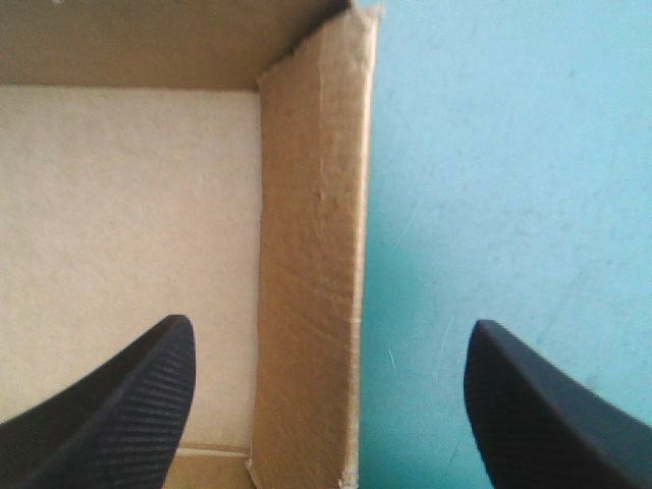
Query: I'd like the distance from the camera to pixel (x=63, y=304). I need it in inches.
Result: 10.0 in
Query: Check whether the distance from the camera to pixel (x=246, y=178) exceeds 20 in. Answer yes or no.
Result: no
Query: Depth check: is pixel (x=511, y=417) in front of pixel (x=49, y=448) from the camera's point of view? Answer yes or no.
Result: no
Query: Report the depth value at pixel (x=222, y=152). I need it in inches.
Result: 9.6 in
Query: From this vantage point, how far off is pixel (x=650, y=401)? I need it in inches.
Result: 9.6 in
Query: Not the pixel distance, the real one: how far is pixel (x=63, y=304) from pixel (x=246, y=178)? I need it in inches.
Result: 4.4 in
Query: Depth estimate for pixel (x=107, y=80), please. I need it in inches.
Result: 9.1 in
Query: Pixel (x=650, y=401) to pixel (x=49, y=448), how far? I need it in inches.
Result: 10.5 in
